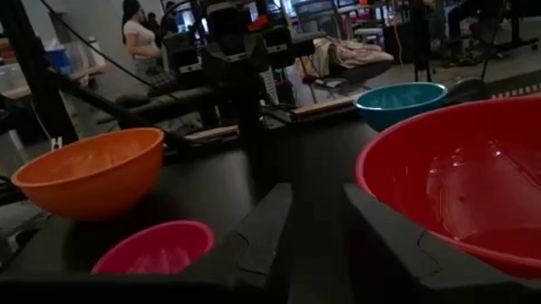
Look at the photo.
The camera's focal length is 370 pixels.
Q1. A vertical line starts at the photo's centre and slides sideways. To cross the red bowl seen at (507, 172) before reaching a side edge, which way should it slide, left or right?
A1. right

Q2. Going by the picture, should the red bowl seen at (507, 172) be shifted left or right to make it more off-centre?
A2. right

